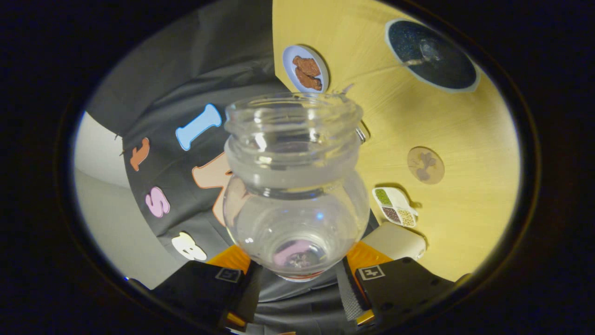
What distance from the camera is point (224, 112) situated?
0.649m

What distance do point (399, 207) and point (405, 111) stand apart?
27.1cm

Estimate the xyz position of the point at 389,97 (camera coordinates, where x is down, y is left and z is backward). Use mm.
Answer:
(-153, -153, -201)

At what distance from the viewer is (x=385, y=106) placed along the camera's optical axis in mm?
227

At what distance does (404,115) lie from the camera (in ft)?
0.656

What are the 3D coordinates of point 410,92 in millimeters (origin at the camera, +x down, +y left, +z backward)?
(-141, -165, -154)

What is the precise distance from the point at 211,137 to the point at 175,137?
285 mm

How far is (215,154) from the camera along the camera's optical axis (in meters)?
0.662

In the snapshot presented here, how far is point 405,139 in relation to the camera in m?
0.234

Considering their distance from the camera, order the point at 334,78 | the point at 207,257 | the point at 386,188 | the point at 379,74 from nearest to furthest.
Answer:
the point at 379,74 → the point at 334,78 → the point at 386,188 → the point at 207,257

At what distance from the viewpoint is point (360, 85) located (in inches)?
9.55

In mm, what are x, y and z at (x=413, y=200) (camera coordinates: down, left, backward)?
(75, -274, -292)

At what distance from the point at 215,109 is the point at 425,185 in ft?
3.010

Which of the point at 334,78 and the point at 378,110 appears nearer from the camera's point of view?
the point at 378,110

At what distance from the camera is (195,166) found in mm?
654

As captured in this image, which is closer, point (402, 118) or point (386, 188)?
point (402, 118)

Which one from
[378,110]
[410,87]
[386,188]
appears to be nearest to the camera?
[410,87]

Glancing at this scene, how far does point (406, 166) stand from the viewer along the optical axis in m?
0.272

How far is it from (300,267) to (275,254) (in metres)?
0.017

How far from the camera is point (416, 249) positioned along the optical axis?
10.49 inches

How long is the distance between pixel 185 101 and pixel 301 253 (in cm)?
103.7

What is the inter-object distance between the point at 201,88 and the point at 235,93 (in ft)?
0.875

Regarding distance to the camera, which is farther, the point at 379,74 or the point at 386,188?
the point at 386,188
